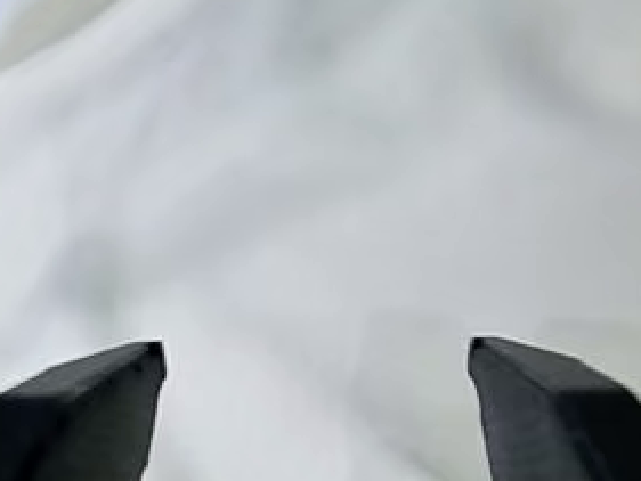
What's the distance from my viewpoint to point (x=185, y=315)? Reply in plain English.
Estimated at 7.8 in.
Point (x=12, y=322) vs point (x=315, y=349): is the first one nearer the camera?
Nope
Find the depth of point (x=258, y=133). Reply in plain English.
That's 8.4 in.
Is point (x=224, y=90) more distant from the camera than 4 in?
Yep
